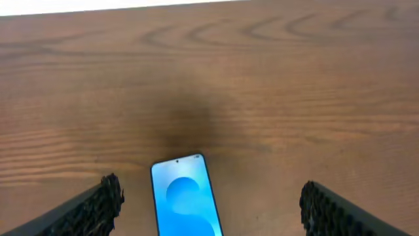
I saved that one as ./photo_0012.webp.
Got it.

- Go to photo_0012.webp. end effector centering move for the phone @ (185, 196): Left: 3.2 centimetres / down: 13.4 centimetres.
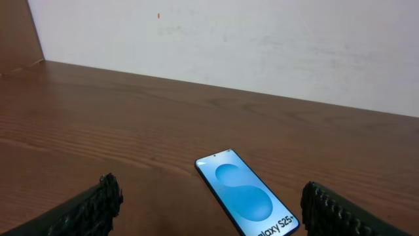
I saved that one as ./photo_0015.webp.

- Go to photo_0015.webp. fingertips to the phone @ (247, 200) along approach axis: 13.5 centimetres.
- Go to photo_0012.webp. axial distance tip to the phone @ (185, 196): 12.6 centimetres.
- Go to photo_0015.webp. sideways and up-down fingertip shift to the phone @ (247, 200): Right: 4.9 centimetres / down: 15.1 centimetres.
